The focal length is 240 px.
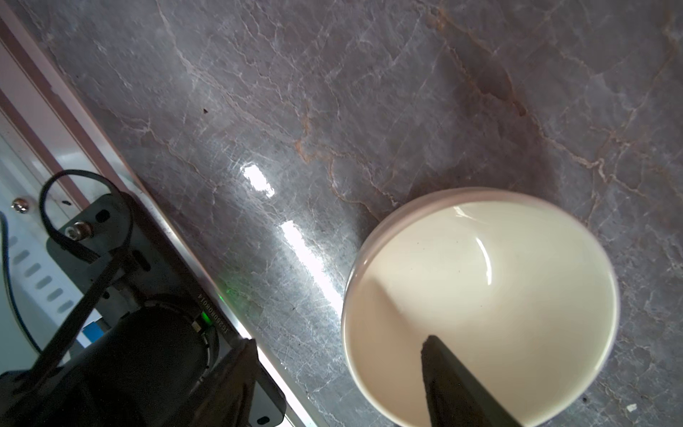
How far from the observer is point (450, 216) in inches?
6.10

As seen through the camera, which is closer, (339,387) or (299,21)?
(299,21)

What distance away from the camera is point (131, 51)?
140 mm

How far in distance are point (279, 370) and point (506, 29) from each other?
256mm

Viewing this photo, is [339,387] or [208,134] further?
[339,387]

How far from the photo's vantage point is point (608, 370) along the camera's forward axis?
0.18 metres

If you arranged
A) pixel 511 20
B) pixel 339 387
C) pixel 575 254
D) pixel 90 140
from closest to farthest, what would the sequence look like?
1. pixel 575 254
2. pixel 511 20
3. pixel 90 140
4. pixel 339 387

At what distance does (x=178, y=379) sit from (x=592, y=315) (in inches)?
8.43

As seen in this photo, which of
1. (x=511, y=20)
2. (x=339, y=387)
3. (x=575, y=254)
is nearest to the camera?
(x=575, y=254)

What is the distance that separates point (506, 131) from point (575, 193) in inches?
2.27

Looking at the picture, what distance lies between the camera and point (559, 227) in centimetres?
9.8

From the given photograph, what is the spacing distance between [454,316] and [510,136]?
11.2 centimetres

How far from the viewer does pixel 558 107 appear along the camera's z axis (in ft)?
0.46

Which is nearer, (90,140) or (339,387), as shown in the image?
(90,140)

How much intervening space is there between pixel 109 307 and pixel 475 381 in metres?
0.22

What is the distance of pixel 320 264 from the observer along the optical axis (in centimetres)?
16.7

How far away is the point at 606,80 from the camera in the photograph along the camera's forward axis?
135 mm

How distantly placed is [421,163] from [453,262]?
6.6 cm

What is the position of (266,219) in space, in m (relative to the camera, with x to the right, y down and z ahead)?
(-0.050, 0.004, 0.161)

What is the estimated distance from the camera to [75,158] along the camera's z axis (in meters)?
0.15

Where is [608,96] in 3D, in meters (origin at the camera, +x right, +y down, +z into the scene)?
(0.151, -0.062, 0.137)

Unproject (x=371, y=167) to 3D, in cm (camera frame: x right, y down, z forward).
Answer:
(1.9, -2.7, 15.1)

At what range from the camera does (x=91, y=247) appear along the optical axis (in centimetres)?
15.7
